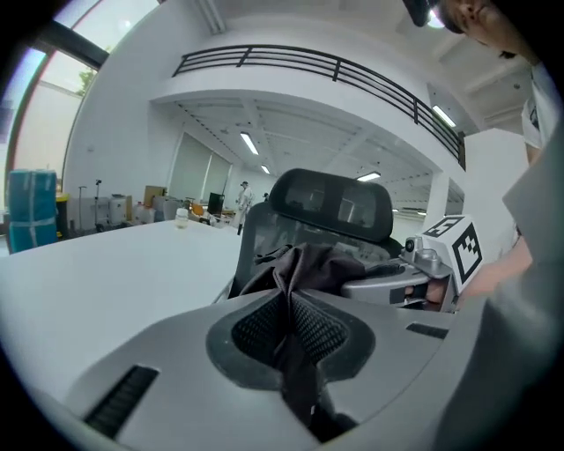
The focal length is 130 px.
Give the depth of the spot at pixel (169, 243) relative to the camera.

Approximately 0.45 m.

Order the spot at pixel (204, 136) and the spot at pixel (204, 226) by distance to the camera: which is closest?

The spot at pixel (204, 226).

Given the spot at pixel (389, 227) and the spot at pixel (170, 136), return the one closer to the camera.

The spot at pixel (389, 227).

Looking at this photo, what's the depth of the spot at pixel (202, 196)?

Approximately 4.11 m.

